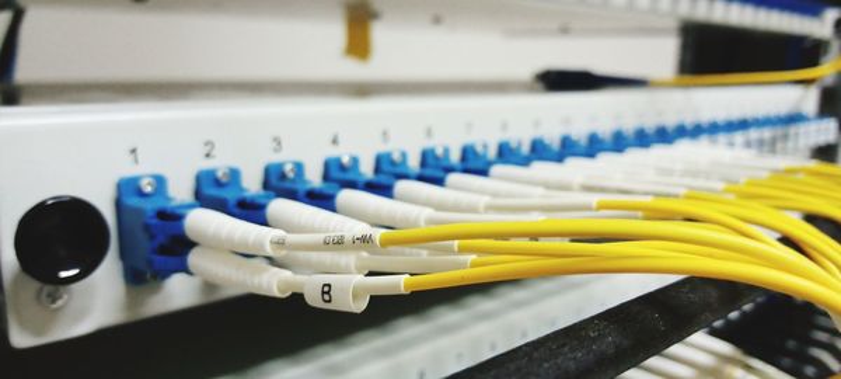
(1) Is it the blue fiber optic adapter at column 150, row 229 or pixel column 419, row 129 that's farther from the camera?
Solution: pixel column 419, row 129
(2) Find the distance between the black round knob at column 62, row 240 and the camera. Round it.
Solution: 7 inches
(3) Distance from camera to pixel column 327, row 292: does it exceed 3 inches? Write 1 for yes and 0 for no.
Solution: 1
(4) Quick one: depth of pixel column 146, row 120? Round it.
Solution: 7 inches
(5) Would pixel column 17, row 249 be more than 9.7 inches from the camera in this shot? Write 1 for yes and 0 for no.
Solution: 0
